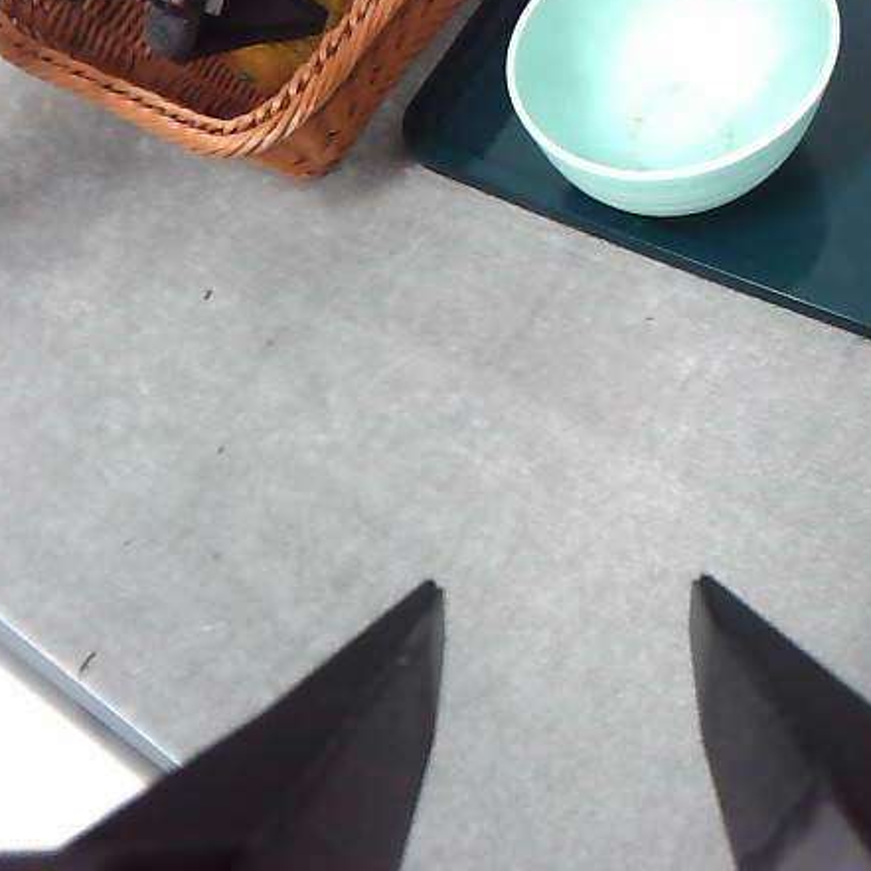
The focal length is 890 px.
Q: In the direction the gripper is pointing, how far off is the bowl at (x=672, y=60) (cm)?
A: 29.8 centimetres
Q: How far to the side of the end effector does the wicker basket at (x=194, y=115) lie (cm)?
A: 14.5 centimetres left
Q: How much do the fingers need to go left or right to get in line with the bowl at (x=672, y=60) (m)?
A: 0.046 metres right
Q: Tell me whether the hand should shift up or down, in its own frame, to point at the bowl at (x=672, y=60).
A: up
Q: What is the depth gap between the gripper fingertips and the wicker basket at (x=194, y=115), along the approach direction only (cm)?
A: 26.4 centimetres
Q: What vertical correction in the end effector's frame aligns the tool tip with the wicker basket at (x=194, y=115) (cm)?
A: 4.7 centimetres up
